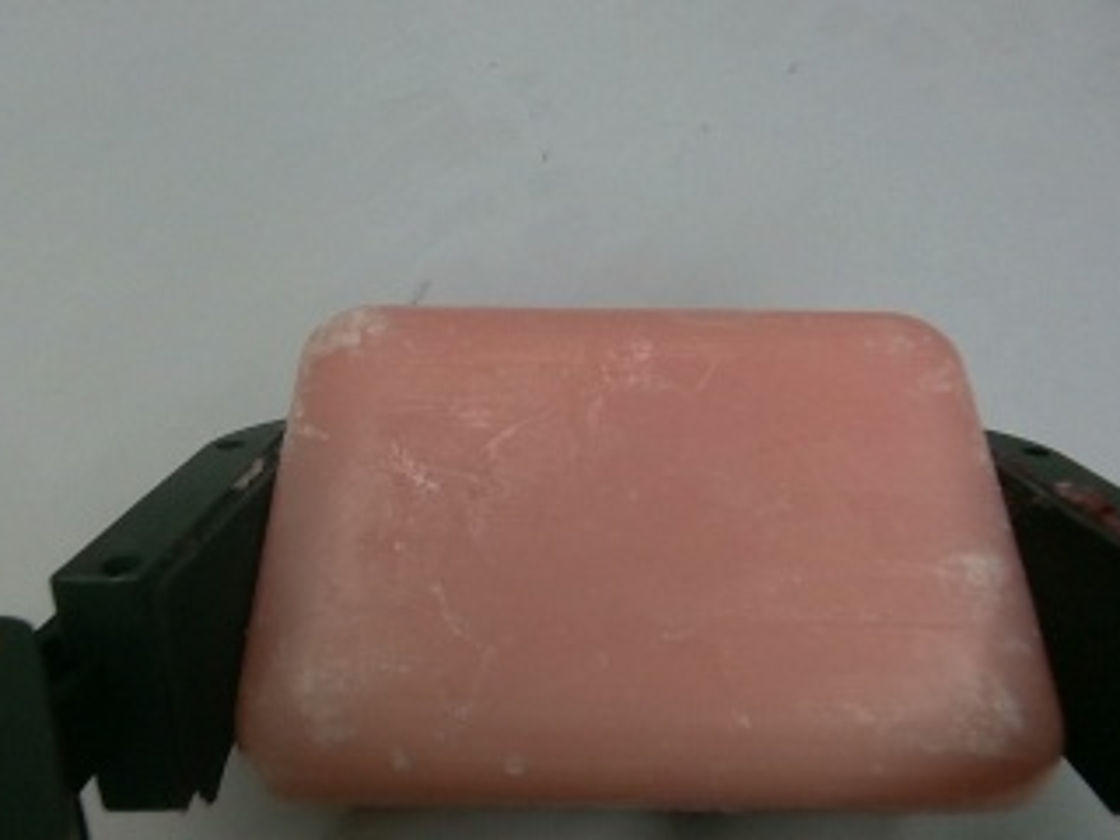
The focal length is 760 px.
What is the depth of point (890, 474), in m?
0.074
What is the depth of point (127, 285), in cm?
12.3
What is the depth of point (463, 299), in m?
0.122
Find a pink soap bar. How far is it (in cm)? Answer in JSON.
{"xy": [642, 586], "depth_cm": 6.9}
